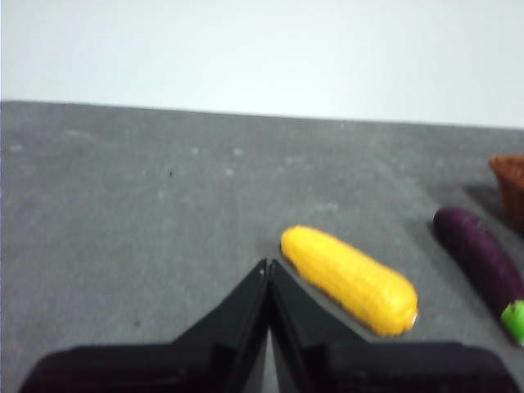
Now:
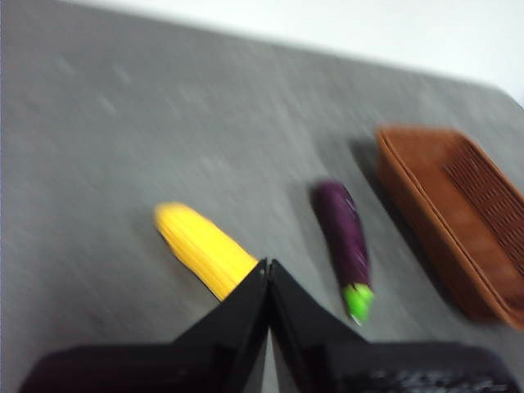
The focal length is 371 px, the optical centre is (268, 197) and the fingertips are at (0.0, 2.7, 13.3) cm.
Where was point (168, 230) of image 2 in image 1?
[294, 248]
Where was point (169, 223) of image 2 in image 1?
[293, 241]
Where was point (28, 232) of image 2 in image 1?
[171, 254]
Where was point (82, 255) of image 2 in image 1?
[216, 270]
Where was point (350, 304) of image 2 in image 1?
[513, 330]
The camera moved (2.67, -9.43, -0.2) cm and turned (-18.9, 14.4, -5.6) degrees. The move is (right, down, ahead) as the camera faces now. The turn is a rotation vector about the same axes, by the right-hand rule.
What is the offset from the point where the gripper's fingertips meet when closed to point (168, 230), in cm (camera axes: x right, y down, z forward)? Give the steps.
Match in image 1: (294, 248)
Lens distortion: small
Without the rotation = (294, 248) rotated by (18.9, -14.4, 5.6) degrees = (200, 121)
Shift in y = 121 - 230 = -109 px
Pixels from centre = 121 - 197 = -76 px
Depth = (focal length * move down - pixels from centre * move ahead) / shift = (371 * (-9.43) - (-76) * (-0.2)) / (-109) = (-3498.53 - 15.2) / (-109) = -3513.73 / (-109) = 32.2 cm
Right of the camera = (x - centre x) * depth / focal length = (168 - 268) * 32.2 / 371 = -8.7 cm
Down from the camera = (y - centre y) * depth / focal length = (230 - 197) * 32.2 / 371 = 2.9 cm
From the fingertips = (right, down, depth) - fingertips = (-8.7, 2.9, 32.2) - (0.0, 2.7, 13.3) = (-8.7, 0.2, 18.9) cm
Between the fingers? no
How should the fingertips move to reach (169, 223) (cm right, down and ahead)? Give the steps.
Match in image 1: (293, 241)
Lens distortion: small
Without the rotation = (293, 241) rotated by (18.9, -14.4, 5.6) degrees = (199, 114)
Shift in y = 114 - 223 = -109 px
Pixels from centre = 114 - 197 = -83 px
Depth = (focal length * move down - pixels from centre * move ahead) / shift = (371 * (-9.43) - (-83) * (-0.2)) / (-109) = (-3498.53 - 16.6) / (-109) = -3515.13 / (-109) = 32.2 cm
Right of the camera = (x - centre x) * depth / focal length = (169 - 268) * 32.2 / 371 = -8.6 cm
Down from the camera = (y - centre y) * depth / focal length = (223 - 197) * 32.2 / 371 = 2.3 cm
From the fingertips = (right, down, depth) - fingertips = (-8.6, 2.3, 32.2) - (0.0, 2.7, 13.3) = (-8.6, -0.4, 18.9) cm
Between the fingers? no
